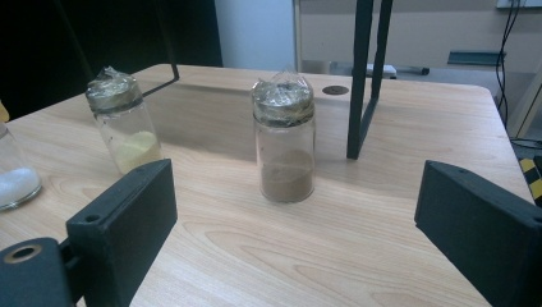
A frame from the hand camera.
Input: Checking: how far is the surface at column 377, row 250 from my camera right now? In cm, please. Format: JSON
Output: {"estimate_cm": 25.2}
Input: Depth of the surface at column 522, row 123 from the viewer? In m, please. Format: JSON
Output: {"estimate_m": 1.392}
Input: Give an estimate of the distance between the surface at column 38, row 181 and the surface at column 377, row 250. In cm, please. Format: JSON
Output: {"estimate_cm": 42.2}
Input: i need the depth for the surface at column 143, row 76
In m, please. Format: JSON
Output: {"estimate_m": 0.789}
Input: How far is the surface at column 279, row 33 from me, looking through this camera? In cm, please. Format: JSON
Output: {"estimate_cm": 175.2}
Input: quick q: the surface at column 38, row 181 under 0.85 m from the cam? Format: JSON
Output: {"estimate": true}
